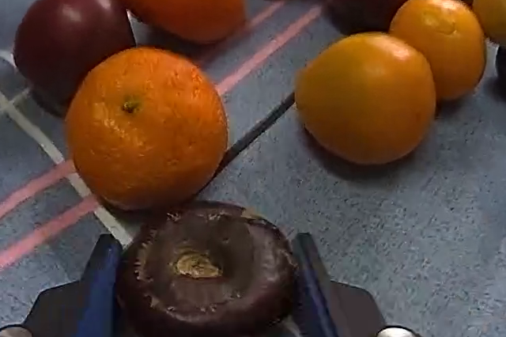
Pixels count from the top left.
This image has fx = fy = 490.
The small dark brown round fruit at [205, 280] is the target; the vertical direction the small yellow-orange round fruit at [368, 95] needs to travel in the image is down.
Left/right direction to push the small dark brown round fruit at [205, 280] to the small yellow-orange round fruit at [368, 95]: right.
